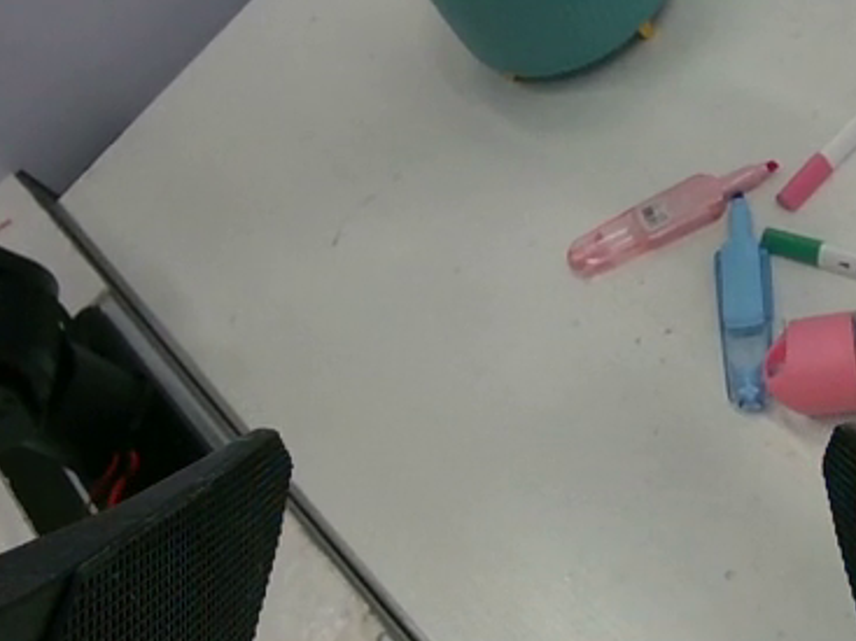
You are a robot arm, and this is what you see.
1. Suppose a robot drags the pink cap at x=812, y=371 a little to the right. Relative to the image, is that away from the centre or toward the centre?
away from the centre
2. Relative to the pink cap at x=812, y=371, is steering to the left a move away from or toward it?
away from
